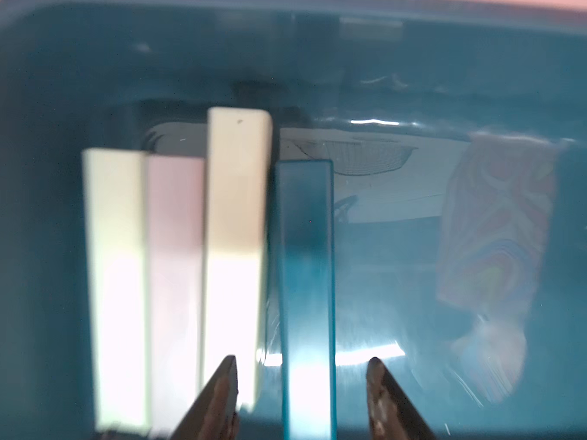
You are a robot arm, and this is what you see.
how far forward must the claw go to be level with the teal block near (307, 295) Approximately 46 mm.
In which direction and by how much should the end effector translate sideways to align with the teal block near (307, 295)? Right 5 mm.
